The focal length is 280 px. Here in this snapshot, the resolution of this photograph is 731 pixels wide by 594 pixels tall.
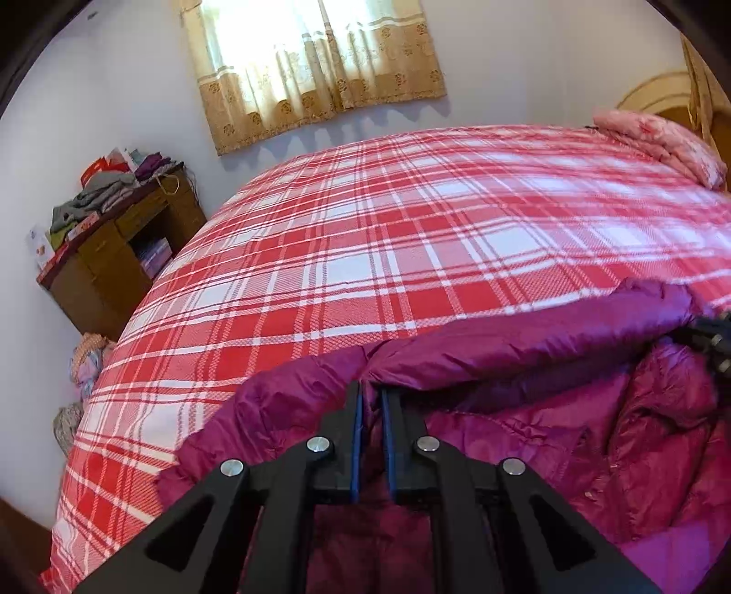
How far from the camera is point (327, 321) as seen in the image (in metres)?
0.21

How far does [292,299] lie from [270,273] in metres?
0.07

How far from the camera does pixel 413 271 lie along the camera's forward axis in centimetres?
23.6

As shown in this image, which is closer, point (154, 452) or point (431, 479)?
point (431, 479)

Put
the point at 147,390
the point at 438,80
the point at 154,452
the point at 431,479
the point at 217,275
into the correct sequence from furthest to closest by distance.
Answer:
1. the point at 438,80
2. the point at 217,275
3. the point at 147,390
4. the point at 154,452
5. the point at 431,479

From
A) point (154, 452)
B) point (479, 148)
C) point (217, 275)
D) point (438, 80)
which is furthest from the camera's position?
point (438, 80)

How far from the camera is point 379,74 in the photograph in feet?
3.87

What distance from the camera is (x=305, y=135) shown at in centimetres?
147.1

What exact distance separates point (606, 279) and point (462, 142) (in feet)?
1.84

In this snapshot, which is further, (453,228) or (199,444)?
(453,228)

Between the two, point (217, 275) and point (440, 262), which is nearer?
point (440, 262)

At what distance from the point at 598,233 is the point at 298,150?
1.76m

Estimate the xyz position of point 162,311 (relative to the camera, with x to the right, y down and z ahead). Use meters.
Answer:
(-0.264, -0.005, 0.298)

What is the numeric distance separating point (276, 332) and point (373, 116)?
171.2 centimetres

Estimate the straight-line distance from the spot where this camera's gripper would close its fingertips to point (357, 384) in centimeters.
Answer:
1.7

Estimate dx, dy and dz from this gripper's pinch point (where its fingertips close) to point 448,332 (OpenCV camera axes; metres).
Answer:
(0.041, -0.026, 0.007)

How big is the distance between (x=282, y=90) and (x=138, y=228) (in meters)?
1.12

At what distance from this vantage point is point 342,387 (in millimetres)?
137

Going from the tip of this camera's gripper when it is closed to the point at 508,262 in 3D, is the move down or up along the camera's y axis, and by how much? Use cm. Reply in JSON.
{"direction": "up", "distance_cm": 8.0}

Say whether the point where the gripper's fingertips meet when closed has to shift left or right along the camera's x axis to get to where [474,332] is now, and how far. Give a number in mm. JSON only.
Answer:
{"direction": "right", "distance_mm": 53}

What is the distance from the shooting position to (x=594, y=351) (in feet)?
0.38

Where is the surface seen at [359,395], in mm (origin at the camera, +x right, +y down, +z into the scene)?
(-3, 32, 108)

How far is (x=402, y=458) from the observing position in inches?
2.99

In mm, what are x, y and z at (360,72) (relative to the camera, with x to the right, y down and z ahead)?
(-35, -1382, 1167)

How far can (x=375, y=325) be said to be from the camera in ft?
0.65

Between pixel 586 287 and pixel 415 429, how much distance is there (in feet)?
0.63

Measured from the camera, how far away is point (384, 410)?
103 mm
